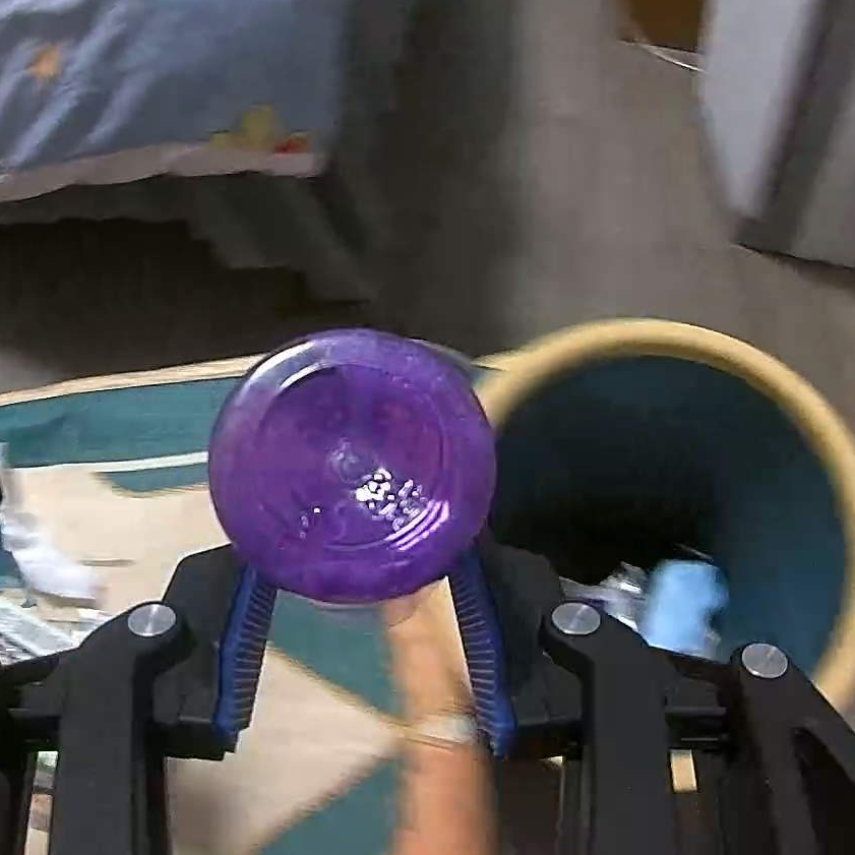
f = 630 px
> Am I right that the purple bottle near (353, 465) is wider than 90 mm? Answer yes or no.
no
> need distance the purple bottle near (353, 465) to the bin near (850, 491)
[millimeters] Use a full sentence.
The Euclidean distance from the purple bottle near (353, 465) to the bin near (850, 491) measures 334 mm.
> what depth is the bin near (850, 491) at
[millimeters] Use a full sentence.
The camera is separated from the bin near (850, 491) by 268 mm.
